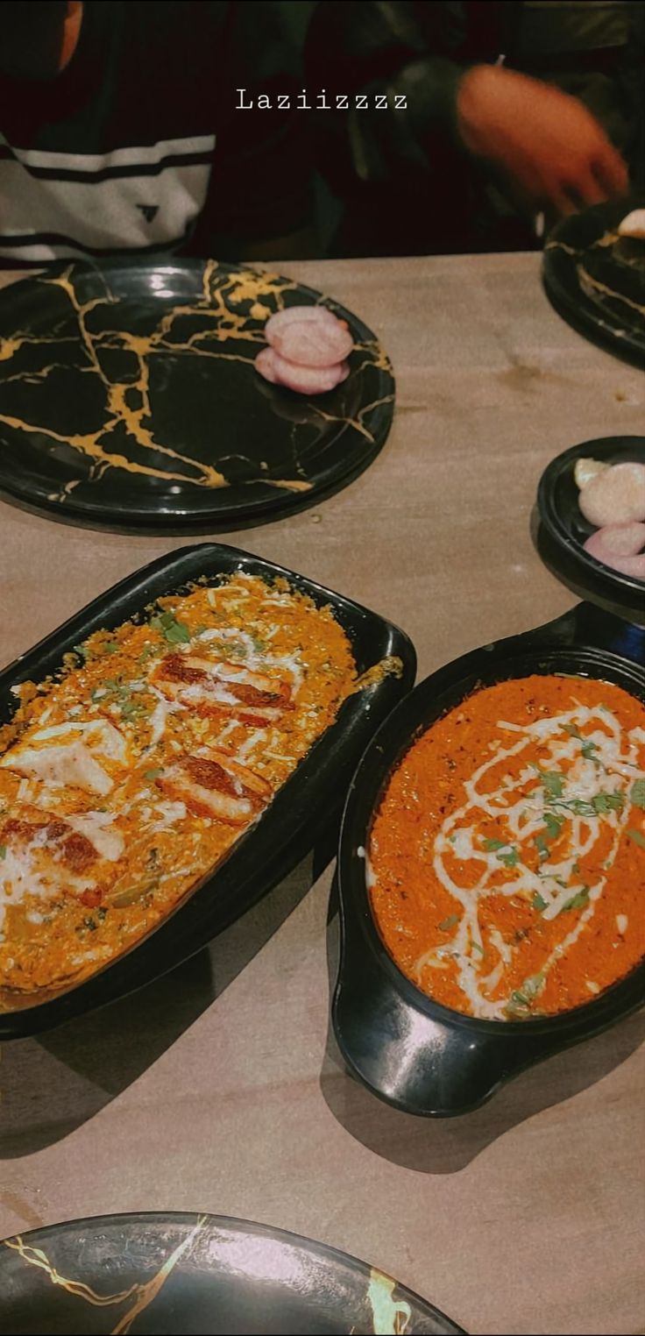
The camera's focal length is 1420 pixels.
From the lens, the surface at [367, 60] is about eighty-six centimetres away.
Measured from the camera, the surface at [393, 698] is sixty-two centimetres away.
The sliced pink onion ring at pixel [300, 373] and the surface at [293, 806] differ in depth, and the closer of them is the surface at [293, 806].
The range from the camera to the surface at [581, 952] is fifty-seven centimetres.
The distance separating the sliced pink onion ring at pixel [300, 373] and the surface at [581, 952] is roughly thirty-eight centimetres.
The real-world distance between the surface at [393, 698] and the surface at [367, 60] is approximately forty-five centimetres.
